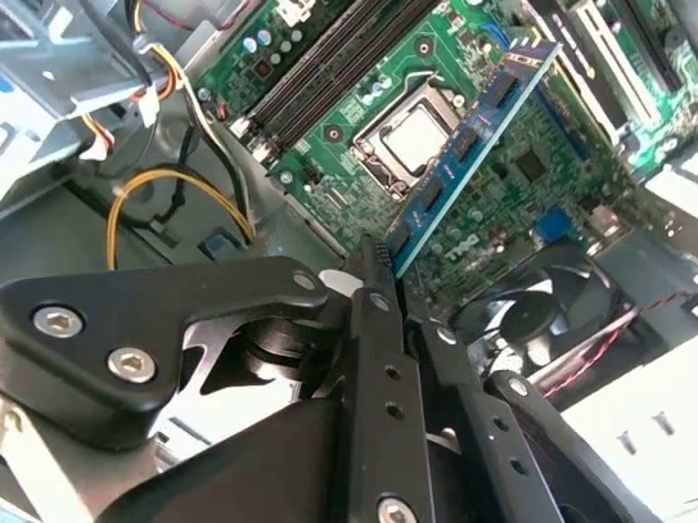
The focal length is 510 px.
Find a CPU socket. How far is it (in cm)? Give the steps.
Location: (400, 144)
Opposite edges: (371, 174), (453, 92)
Size in pixels = sqrt((453 - 371)**2 + (174 - 92)**2) = 116 px
True size ~ 7.1 cm
Distance from the camera = focal length * true size / size in pixels = 510 * 7.1 / 116 = 31.2 cm
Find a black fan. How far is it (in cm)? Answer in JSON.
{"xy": [540, 324], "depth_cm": 27.2}
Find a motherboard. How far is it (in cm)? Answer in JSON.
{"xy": [566, 102], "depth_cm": 27.4}
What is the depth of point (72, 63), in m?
0.223
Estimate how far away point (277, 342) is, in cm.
11.5
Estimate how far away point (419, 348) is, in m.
0.123
